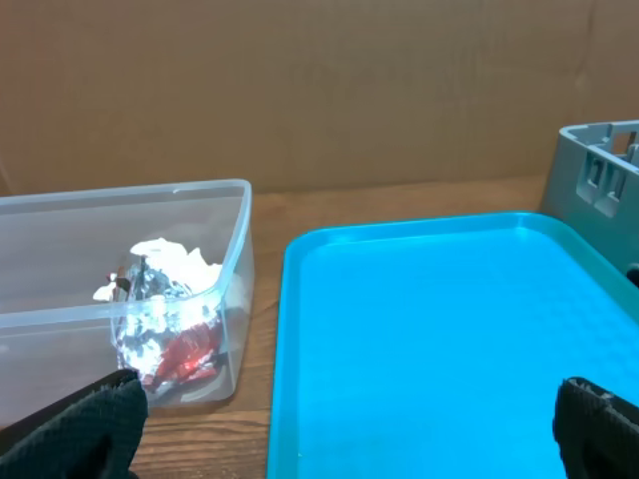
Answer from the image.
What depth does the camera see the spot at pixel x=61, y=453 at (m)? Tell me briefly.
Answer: Measured from the camera, the spot at pixel x=61, y=453 is 0.07 m away.
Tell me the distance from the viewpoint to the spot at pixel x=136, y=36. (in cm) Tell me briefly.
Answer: Seen from the camera, the spot at pixel x=136, y=36 lies at a depth of 54 cm.
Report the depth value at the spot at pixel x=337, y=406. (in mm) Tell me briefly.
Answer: From the viewpoint of this photo, the spot at pixel x=337, y=406 is 292 mm away.
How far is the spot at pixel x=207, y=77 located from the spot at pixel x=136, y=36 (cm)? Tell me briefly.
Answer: distance from the spot at pixel x=207, y=77 to the spot at pixel x=136, y=36 is roughly 9 cm
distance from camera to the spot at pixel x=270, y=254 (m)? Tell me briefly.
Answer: From the viewpoint of this photo, the spot at pixel x=270, y=254 is 0.48 m away.
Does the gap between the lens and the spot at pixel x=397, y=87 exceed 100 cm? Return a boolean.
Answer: false
